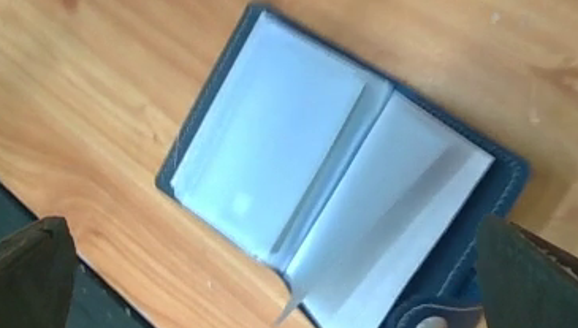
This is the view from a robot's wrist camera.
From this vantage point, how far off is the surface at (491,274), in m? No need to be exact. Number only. 0.14
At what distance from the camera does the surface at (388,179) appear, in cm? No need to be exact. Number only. 27
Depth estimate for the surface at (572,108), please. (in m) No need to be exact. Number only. 0.26
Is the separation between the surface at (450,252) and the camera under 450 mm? yes
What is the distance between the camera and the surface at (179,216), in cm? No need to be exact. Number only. 34
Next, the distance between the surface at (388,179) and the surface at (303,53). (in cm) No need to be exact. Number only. 7
